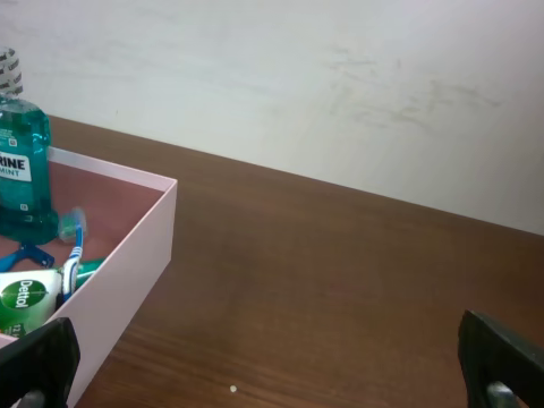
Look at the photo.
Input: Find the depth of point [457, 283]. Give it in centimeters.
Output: Approximately 45.0 cm
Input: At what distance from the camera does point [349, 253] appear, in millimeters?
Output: Approximately 459 mm
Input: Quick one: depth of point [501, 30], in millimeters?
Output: Approximately 498 mm
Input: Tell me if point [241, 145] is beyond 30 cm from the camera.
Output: Yes
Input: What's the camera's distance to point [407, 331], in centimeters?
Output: Approximately 36.1 cm
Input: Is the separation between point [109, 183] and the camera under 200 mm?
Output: No
